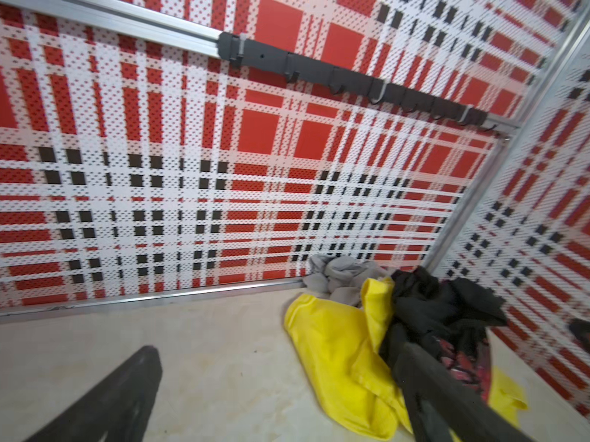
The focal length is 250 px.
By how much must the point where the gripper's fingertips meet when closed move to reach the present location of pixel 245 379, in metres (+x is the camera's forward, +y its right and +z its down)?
(0.331, -0.080, 0.207)

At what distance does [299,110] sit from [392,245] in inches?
20.70

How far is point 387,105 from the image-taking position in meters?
0.516

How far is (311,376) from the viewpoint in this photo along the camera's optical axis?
448mm

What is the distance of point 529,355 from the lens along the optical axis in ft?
2.230

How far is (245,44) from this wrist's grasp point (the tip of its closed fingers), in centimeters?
36.1

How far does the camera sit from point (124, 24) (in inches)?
10.68

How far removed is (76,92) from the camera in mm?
308

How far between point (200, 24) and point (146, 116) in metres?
0.143

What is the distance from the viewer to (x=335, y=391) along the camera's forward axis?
437 millimetres

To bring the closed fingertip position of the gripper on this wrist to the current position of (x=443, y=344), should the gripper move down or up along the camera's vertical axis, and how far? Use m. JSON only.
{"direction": "down", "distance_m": 0.125}

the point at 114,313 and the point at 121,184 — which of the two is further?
the point at 114,313

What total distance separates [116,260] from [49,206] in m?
0.144

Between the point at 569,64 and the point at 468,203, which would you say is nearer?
the point at 569,64

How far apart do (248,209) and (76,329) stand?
1.208 feet

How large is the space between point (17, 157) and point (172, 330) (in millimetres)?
348

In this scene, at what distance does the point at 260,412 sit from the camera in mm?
393

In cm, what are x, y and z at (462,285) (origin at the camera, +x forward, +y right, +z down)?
(43.6, 27.8, 10.1)

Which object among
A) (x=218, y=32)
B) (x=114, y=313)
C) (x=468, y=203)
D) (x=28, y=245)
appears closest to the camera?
(x=218, y=32)

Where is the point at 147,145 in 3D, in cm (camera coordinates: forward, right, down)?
(38.0, -23.7, -11.3)

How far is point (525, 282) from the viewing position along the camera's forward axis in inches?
27.11

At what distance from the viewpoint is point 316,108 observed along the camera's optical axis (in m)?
0.461

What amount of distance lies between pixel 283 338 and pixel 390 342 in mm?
203

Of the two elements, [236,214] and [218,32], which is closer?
[218,32]

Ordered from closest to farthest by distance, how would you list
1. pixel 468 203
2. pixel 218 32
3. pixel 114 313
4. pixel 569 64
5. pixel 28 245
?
pixel 218 32, pixel 28 245, pixel 114 313, pixel 569 64, pixel 468 203

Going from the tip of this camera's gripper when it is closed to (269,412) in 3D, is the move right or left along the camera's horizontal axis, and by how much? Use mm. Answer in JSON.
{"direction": "left", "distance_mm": 35}

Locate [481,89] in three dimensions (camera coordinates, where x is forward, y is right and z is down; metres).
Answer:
(0.587, 0.417, -0.278)
